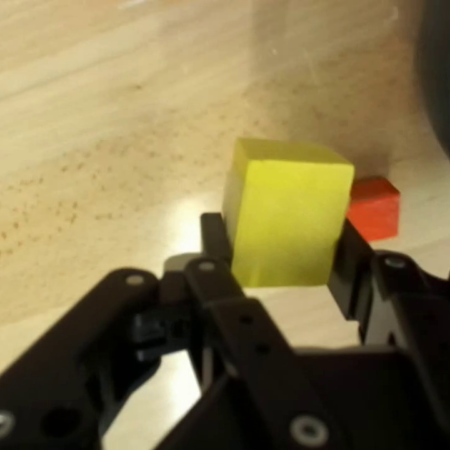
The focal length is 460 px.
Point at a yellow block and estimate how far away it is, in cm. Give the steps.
Position in the image: (292, 215)
Edge pixels: (273, 286), (295, 142)
Apparent size = √((295 − 273)² + (286 − 142)²) = 146 px
True size ≈ 5.1 cm
Distance from the camera = focal length × true size / apparent size = 460 × 5.1 / 146 = 16.1 cm
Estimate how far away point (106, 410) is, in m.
0.088
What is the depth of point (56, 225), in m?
0.238
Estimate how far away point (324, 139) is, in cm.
22.6
